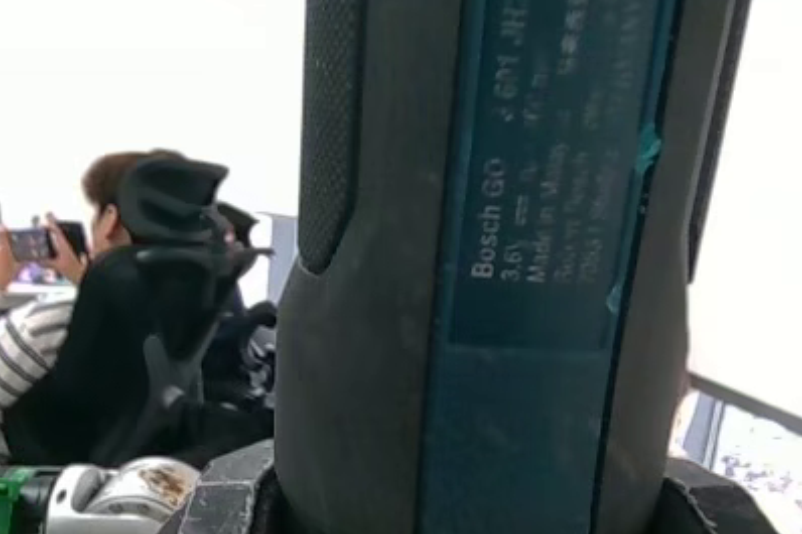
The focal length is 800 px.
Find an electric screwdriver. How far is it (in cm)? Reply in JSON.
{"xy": [482, 319], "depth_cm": 6.2}
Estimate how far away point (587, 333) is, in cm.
6.4
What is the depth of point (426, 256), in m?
0.061
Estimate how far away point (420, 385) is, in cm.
6.4
